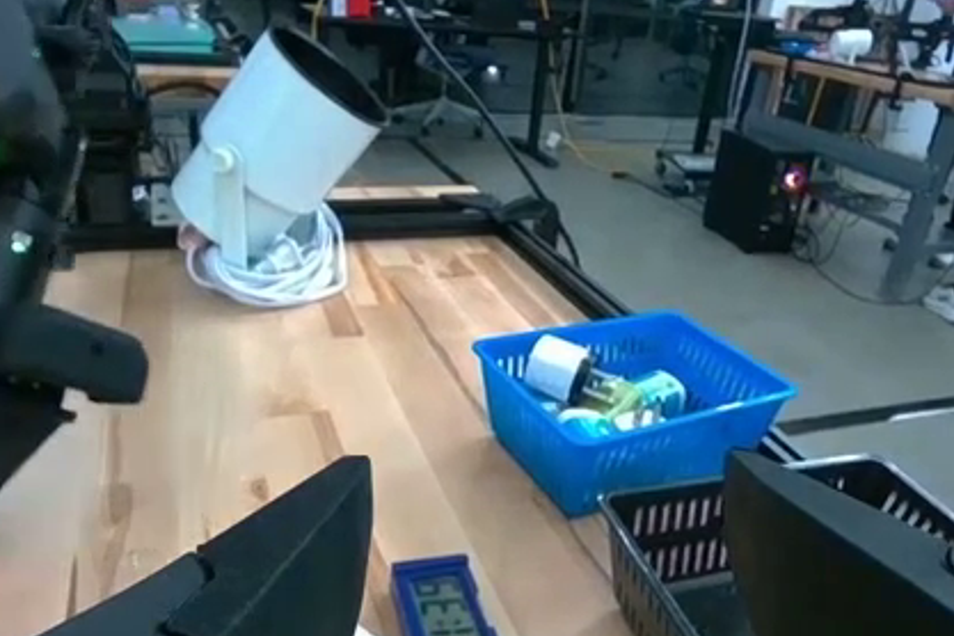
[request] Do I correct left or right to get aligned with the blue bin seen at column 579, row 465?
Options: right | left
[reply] right
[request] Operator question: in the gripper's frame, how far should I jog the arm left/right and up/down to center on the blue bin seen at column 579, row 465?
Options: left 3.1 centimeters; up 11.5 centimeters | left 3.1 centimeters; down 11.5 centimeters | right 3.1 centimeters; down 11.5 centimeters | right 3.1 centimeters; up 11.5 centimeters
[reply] right 3.1 centimeters; down 11.5 centimeters
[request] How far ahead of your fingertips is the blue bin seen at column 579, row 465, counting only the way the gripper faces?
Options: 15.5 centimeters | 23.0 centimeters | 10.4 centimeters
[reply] 23.0 centimeters
